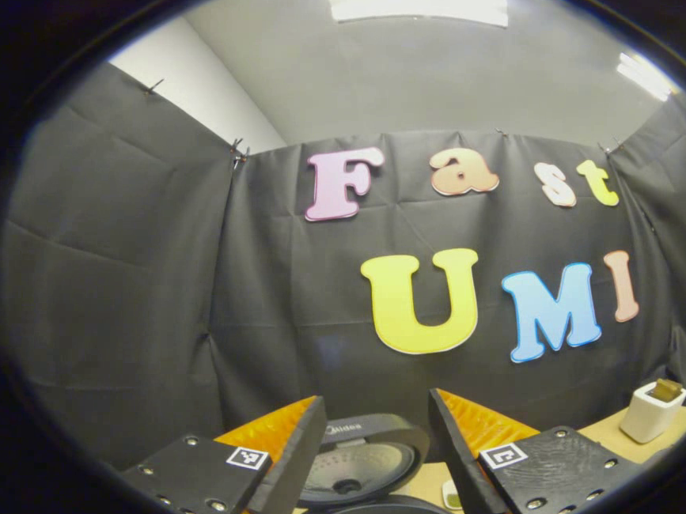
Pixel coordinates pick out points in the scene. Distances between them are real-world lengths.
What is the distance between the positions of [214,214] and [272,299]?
482 millimetres

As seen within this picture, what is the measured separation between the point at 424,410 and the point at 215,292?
81.6cm

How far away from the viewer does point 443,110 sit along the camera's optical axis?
2.116m

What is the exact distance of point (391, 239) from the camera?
794mm

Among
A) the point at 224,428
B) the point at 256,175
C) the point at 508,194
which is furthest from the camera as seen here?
the point at 256,175

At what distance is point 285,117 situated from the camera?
2.549 metres

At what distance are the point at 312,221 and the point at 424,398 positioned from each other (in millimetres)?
751

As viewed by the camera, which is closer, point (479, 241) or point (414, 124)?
point (479, 241)

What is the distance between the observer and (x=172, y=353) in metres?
0.592

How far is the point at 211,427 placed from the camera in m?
0.564

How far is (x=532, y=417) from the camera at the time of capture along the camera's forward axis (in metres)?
0.471

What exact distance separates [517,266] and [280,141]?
122.49 inches

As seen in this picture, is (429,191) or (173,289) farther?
(429,191)

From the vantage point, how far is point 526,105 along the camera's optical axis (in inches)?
63.64

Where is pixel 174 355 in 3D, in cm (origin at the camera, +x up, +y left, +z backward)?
(-32.5, 53.3, -59.3)

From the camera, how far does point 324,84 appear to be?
6.601 feet

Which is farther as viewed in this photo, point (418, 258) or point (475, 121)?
point (475, 121)

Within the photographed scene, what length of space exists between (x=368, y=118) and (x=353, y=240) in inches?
95.21

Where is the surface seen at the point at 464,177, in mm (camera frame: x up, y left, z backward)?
(348, -443, -827)

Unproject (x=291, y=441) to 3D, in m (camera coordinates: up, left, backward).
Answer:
(-0.096, 0.028, -0.086)

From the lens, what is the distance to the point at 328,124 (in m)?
2.660

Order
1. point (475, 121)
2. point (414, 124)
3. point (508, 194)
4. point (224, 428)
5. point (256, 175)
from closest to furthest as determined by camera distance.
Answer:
point (224, 428) < point (508, 194) < point (256, 175) < point (475, 121) < point (414, 124)

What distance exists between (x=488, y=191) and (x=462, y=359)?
666 millimetres
